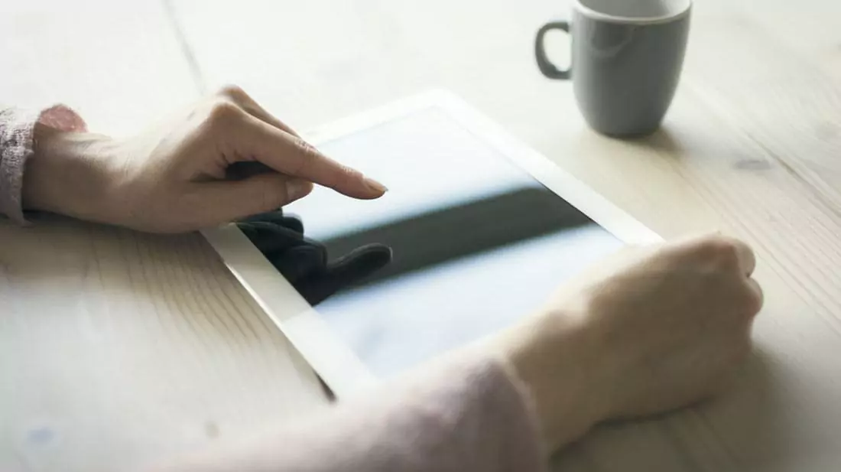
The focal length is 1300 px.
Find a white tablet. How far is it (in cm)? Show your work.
Location: (436, 239)
Endpoints: (261, 303), (585, 185)
Apparent size = √((585 − 261)² + (303 − 185)²) = 345 px
True size ≈ 19.5 cm
Distance from the camera = focal length × true size ÷ apparent size = 1300 × 19.5 ÷ 345 = 73.5 cm
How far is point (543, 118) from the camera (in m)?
0.86
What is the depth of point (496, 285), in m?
0.70
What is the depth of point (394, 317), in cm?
68.4
